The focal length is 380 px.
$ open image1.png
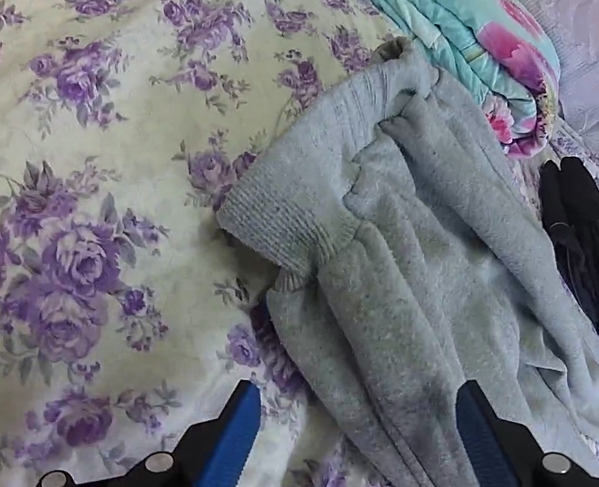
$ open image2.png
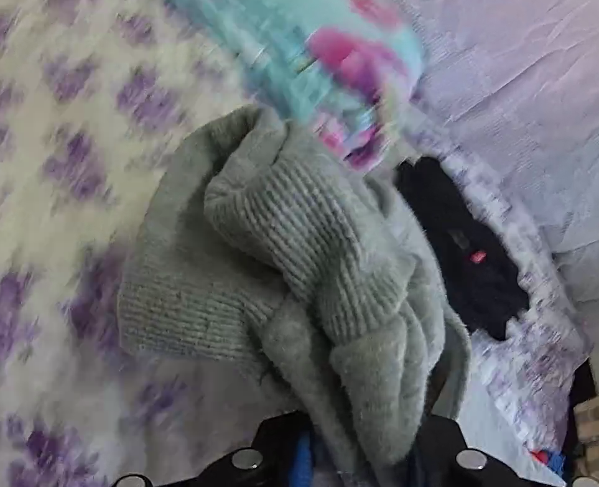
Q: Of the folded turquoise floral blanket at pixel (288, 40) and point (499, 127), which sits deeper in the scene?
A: Point (499, 127)
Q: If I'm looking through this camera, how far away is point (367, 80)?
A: About 38.4cm
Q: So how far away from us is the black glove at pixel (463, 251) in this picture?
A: About 49.2cm
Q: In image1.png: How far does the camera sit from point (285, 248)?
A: About 13.9cm
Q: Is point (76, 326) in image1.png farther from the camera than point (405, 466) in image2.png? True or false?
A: True
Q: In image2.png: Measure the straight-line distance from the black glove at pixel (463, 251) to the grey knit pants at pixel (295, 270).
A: About 46.6cm
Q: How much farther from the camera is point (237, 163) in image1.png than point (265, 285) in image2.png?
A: 9.1cm
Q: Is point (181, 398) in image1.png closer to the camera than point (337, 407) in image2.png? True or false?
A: False
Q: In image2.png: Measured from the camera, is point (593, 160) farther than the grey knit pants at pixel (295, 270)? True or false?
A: True
